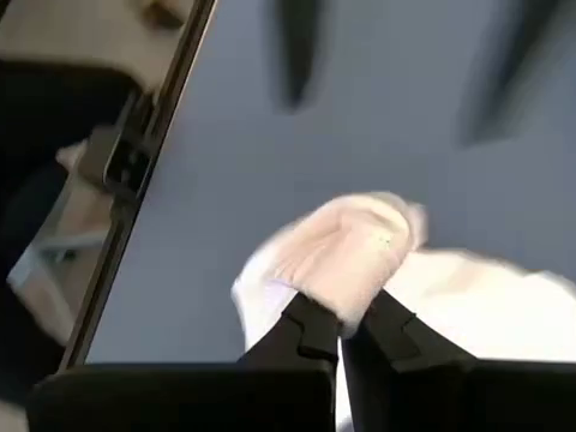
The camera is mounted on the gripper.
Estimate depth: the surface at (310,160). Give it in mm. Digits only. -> 325
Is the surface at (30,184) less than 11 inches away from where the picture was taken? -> No.
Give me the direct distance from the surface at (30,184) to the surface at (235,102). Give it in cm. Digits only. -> 54.2
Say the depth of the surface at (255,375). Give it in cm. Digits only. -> 3.5
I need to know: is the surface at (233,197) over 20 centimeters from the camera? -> Yes.
